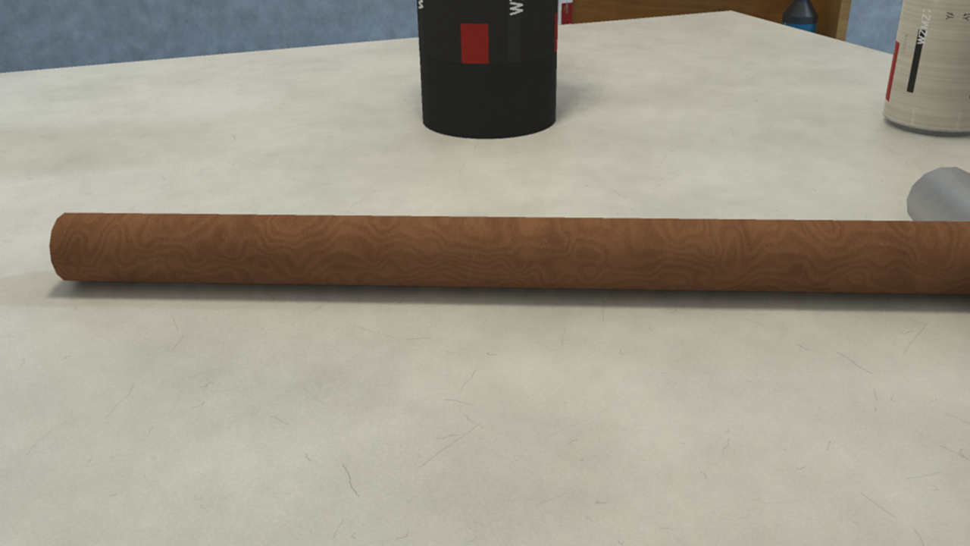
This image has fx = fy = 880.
Q: Say whether the point at (896, 56) is located less than 9.5 in from the camera that shot this.
[A] Yes
[B] No
A: [B] No
Q: Which of the two, the point at (35, 526) or the point at (136, 223), is further from the camera?
[A] the point at (136, 223)
[B] the point at (35, 526)
A: [A] the point at (136, 223)
Q: Which would the camera see as farther away: the point at (617, 240) or the point at (547, 42)?
[A] the point at (617, 240)
[B] the point at (547, 42)
A: [B] the point at (547, 42)
Q: The point at (896, 56) is how far from the point at (136, 223)?
[A] 38.7 in
[B] 15.2 in
[C] 24.2 in
A: [B] 15.2 in
